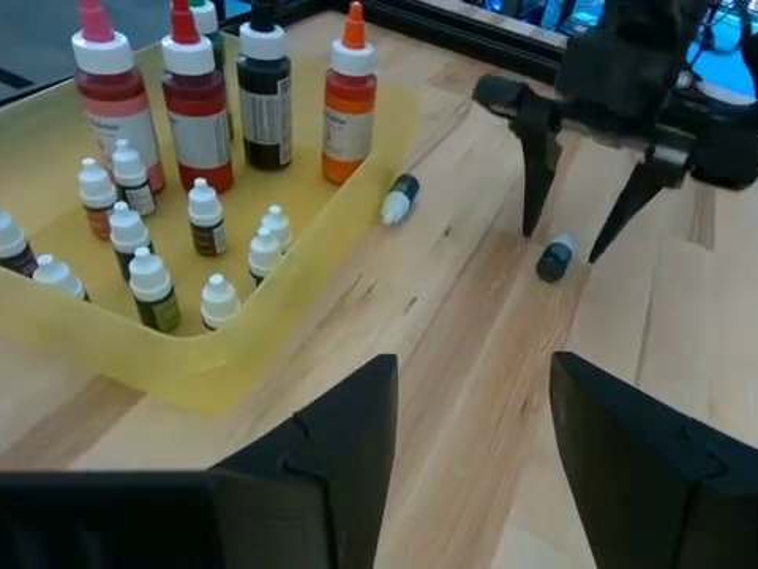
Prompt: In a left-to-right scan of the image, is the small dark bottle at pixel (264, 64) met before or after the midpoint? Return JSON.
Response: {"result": "before"}

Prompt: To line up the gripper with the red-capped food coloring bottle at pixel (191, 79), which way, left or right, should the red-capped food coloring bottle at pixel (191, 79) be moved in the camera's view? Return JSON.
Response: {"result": "right"}

